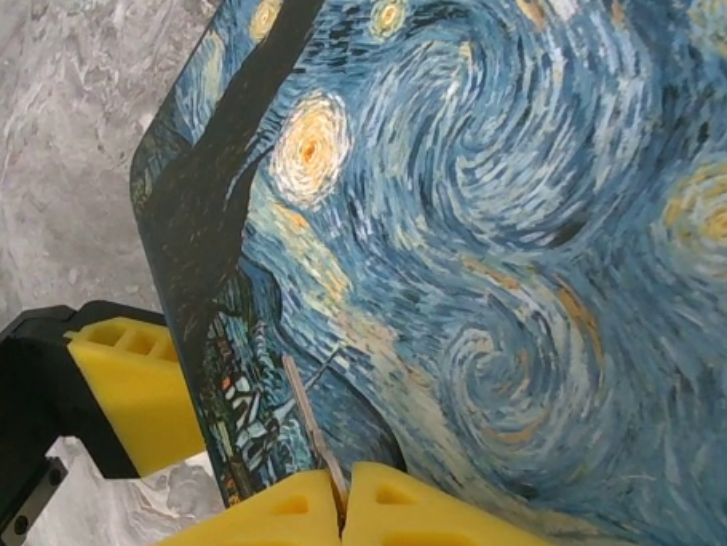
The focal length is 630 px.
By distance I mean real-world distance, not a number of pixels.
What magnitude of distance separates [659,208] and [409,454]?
5.0cm

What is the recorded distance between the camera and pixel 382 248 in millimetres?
108

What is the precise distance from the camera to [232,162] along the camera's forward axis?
0.144 m

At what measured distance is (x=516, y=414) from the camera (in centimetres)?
8.6

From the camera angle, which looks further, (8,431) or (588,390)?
(8,431)

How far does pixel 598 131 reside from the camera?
0.083 metres

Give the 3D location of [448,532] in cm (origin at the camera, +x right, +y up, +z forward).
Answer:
(1.0, -3.0, 7.2)

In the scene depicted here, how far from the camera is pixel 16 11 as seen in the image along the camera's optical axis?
0.563 metres

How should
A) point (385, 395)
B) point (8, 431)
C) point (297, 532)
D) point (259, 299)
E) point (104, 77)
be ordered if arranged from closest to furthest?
point (297, 532)
point (385, 395)
point (259, 299)
point (8, 431)
point (104, 77)

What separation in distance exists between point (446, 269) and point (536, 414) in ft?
0.084

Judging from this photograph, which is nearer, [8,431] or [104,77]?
[8,431]

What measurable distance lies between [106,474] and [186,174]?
124mm

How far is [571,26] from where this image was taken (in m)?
0.088

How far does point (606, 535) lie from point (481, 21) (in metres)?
0.076

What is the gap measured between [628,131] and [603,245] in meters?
0.015

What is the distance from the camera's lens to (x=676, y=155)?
7.6 cm

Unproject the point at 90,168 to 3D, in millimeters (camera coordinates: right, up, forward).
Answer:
(-174, 67, 388)

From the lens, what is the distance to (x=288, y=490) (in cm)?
8.3

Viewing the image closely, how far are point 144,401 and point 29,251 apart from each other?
31.2 cm

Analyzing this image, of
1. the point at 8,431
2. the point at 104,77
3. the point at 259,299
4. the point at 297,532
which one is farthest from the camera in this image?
the point at 104,77

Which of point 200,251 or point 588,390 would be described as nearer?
point 588,390

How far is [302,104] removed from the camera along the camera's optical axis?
5.10 inches

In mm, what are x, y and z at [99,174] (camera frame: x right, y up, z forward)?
(-163, 61, 377)
